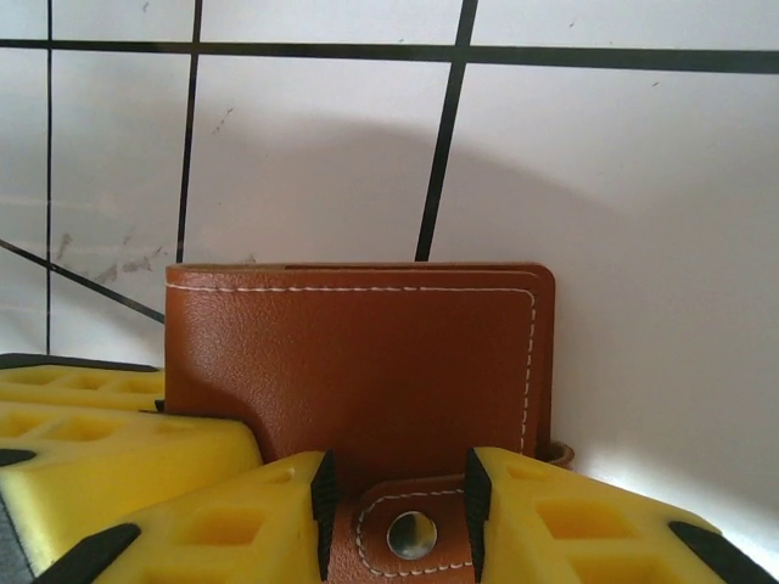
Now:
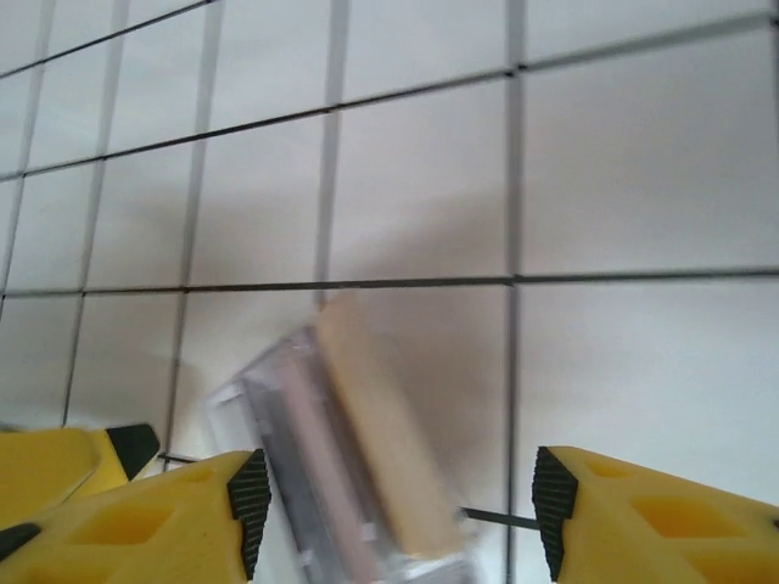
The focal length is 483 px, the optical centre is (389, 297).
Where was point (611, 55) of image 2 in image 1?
out of view
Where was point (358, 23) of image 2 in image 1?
out of view
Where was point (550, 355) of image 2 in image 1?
out of view
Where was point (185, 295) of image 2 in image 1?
out of view
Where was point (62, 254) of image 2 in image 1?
out of view
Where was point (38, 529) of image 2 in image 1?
on the gripper
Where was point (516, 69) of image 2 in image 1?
out of view
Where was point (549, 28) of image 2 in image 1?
out of view
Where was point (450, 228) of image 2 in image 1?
out of view
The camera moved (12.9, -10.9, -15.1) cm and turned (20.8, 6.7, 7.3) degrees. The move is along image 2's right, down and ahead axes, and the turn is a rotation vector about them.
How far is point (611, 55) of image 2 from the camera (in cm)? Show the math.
In image 1: out of view, so can't triangulate
Estimated depth ≈ 20.6 cm
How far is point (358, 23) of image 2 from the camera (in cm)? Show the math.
In image 1: out of view, so can't triangulate
Estimated depth ≈ 26.7 cm
